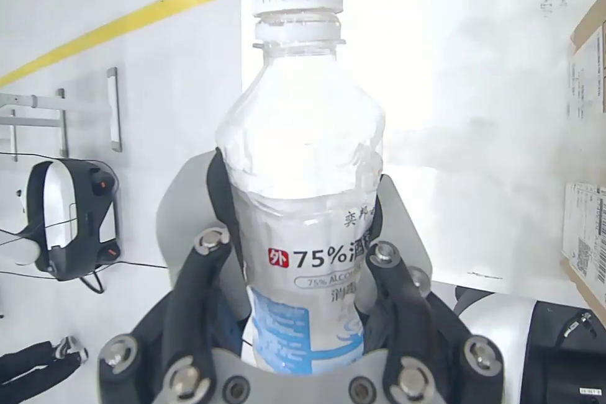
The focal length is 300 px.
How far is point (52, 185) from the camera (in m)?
1.515
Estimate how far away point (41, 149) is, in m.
2.238
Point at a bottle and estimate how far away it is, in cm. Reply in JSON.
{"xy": [300, 141], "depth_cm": 8.8}
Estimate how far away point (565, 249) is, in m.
0.281
